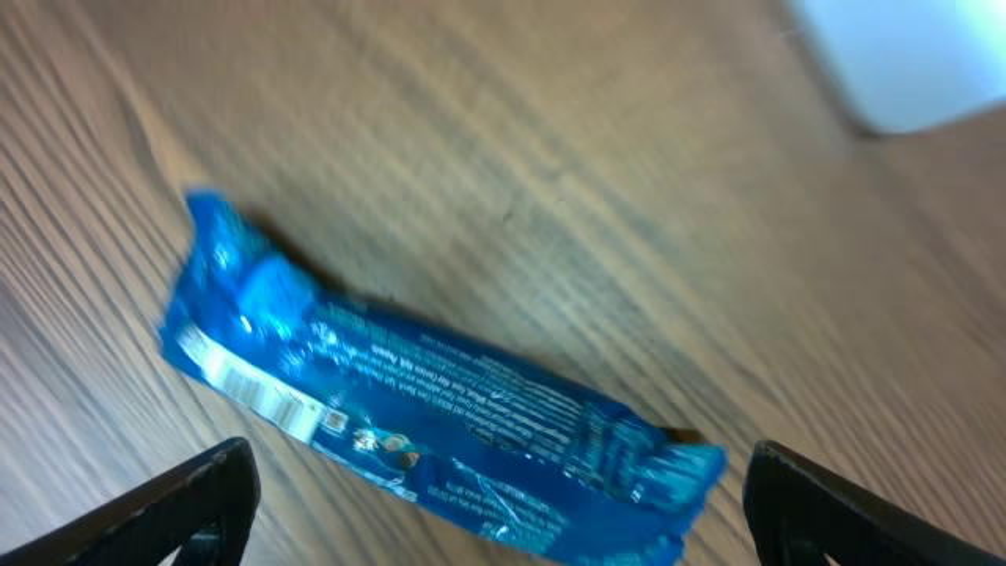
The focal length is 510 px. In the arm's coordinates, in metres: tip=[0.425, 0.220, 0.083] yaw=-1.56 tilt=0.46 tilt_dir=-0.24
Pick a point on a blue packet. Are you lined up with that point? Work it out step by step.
Blue packet: pixel (491, 441)
Spot straight below the gripper: (473, 395)
Error right in the image: about 0.006 m
Error up in the image: about -0.013 m
Image right, in the arm's axes = (cos(yaw), sin(yaw)) = (cos(-1.56), sin(-1.56)) = (0.011, -1.000)
Image up, in the arm's axes = (-sin(yaw), cos(yaw)) = (1.000, 0.011)
Move = error right * image right + error up * image up = 0.006 * (0.011, -1.000) + (-0.013) * (1.000, 0.011) = (-0.013, -0.006) m
New position = tip + move = (0.425, 0.220) + (-0.013, -0.006) = (0.412, 0.214) m
Length of the move = sqrt((-0.013)^2 + (-0.006)^2) = 0.014 m
Lined up (within 0.02 m)? 0.014 < 0.02, so yes
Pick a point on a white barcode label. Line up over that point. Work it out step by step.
White barcode label: pixel (294, 411)
Spot straight below the gripper: (473, 395)
Error right in the image: about -0.053 m
Error up in the image: about -0.003 m
Image right, in the arm's axes = (cos(yaw), sin(yaw)) = (cos(-1.56), sin(-1.56)) = (0.011, -1.000)
Image up, in the arm's axes = (-sin(yaw), cos(yaw)) = (1.000, 0.011)
Move = error right * image right + error up * image up = -0.053 * (0.011, -1.000) + (-0.003) * (1.000, 0.011) = (-0.004, 0.053) m
New position = tip + move = (0.425, 0.220) + (-0.004, 0.053) = (0.421, 0.273) m
Length of the move = sqrt((-0.004)^2 + 0.053^2) = 0.053 m
Lined up already (within 0.02 m)? 0.053 >= 0.02, so no
